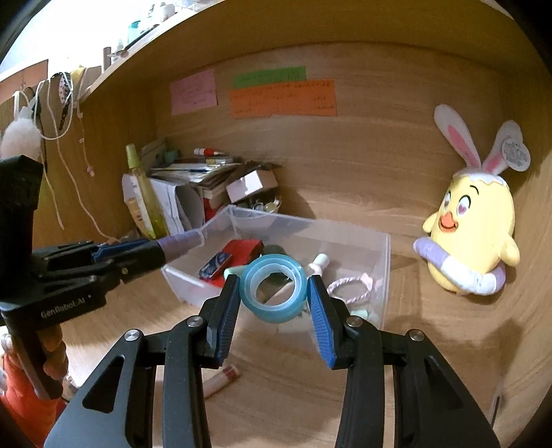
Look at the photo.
When the blue tape roll at pixel [274, 293] and pixel [210, 205] are compared by distance to the camera, the closer is the blue tape roll at pixel [274, 293].
Of pixel [149, 182] and pixel [283, 350], the one in front from the camera's view is pixel [283, 350].
From the lens, pixel [327, 99] is about 11.7 inches away.
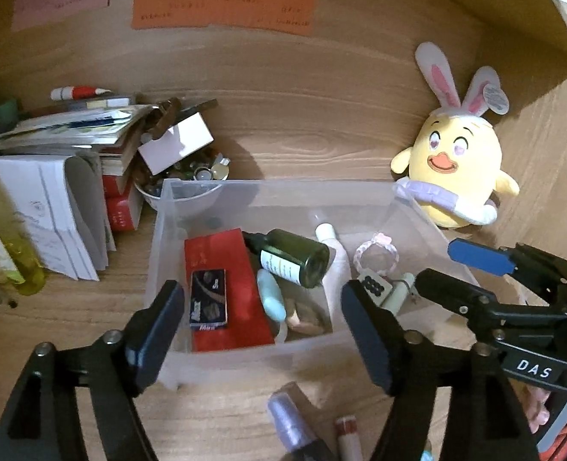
When pixel [417, 96] and the dark green bottle at pixel [298, 260] are compared by distance to the camera, the closer is the dark green bottle at pixel [298, 260].
From the lens, the small dark box at pixel [208, 300] is about 7.2 inches away.
